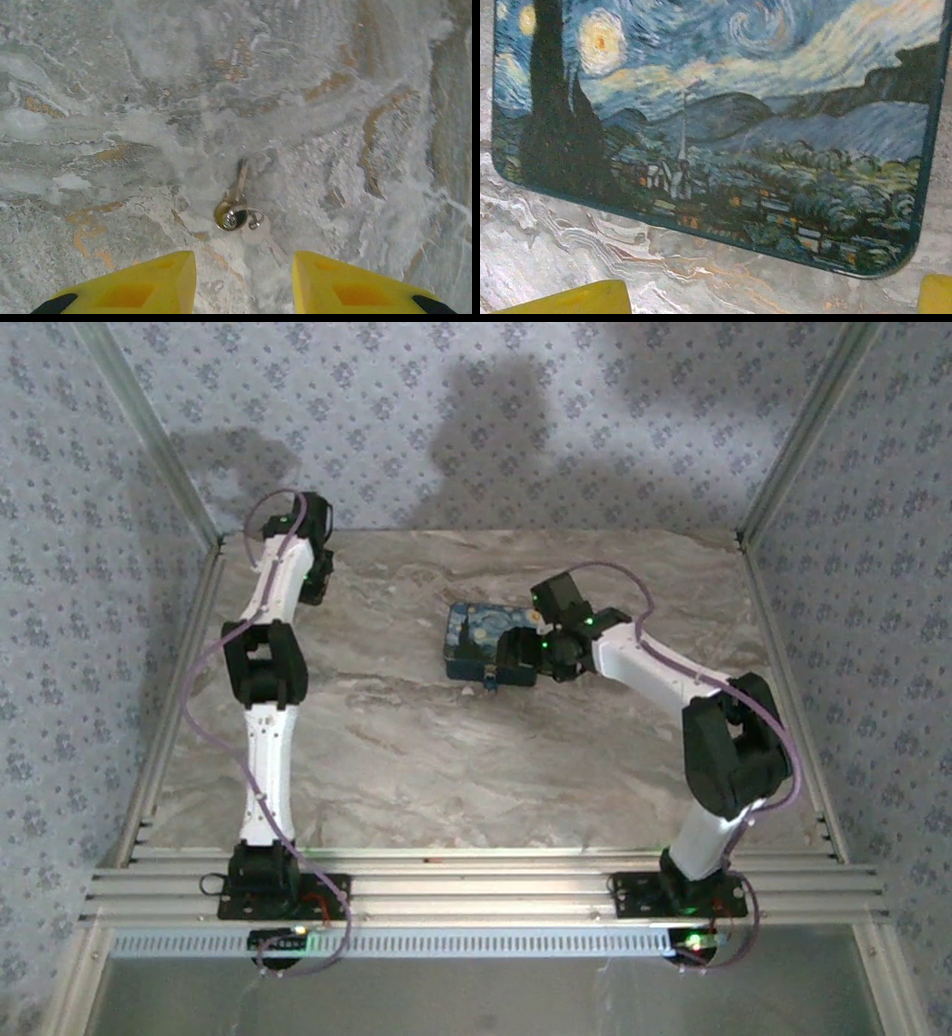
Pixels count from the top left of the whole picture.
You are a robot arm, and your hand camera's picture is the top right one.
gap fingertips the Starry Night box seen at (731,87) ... 6.1 centimetres.
